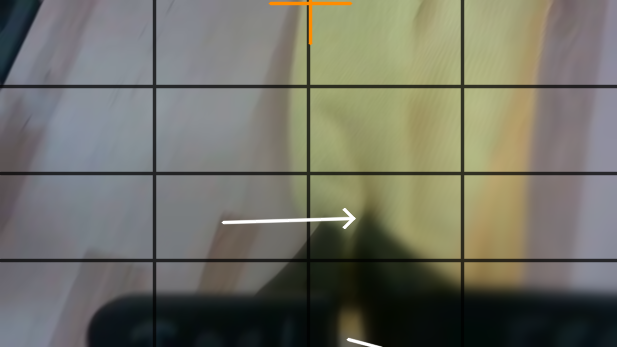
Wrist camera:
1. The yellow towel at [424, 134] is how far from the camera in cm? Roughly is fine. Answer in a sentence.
The yellow towel at [424, 134] is at a depth of 11 centimetres.
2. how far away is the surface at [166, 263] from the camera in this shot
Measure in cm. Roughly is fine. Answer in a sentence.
Looking through the camera, the surface at [166, 263] is about 11 centimetres away.
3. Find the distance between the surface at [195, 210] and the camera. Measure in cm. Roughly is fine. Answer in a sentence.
Along the camera's viewing axis, the surface at [195, 210] is 11 centimetres out.
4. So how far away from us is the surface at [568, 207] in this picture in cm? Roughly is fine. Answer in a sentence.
Looking through the camera, the surface at [568, 207] is about 11 centimetres away.
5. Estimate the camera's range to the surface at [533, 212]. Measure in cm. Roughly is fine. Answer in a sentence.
The surface at [533, 212] lies at roughly 11 centimetres from the camera.
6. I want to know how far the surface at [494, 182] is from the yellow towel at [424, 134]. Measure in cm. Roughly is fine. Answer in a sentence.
A string stretched from the surface at [494, 182] to the yellow towel at [424, 134] would measure 3 centimetres.
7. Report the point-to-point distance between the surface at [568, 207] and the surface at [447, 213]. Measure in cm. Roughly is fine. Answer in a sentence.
The surface at [568, 207] and the surface at [447, 213] are 5 centimetres apart.
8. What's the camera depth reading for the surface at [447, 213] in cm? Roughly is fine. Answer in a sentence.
The depth at the surface at [447, 213] is 10 centimetres.
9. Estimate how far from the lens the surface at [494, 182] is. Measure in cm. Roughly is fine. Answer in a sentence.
The camera is separated from the surface at [494, 182] by 11 centimetres.
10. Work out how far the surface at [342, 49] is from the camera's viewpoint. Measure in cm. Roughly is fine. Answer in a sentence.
Looking through the camera, the surface at [342, 49] is about 10 centimetres away.
